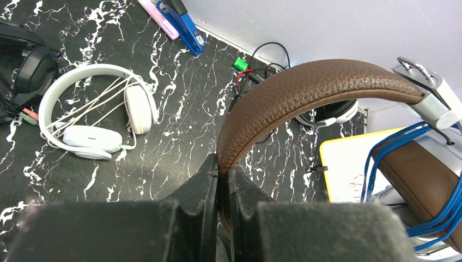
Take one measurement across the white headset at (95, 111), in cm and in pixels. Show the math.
Actual size: about 17.0 cm
Endpoints: (76, 68), (113, 151)
Apparent size = sqrt((113 - 76)^2 + (151 - 68)^2) = 91 px
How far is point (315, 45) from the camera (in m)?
0.62
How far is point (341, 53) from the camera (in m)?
0.63
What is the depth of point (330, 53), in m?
0.64
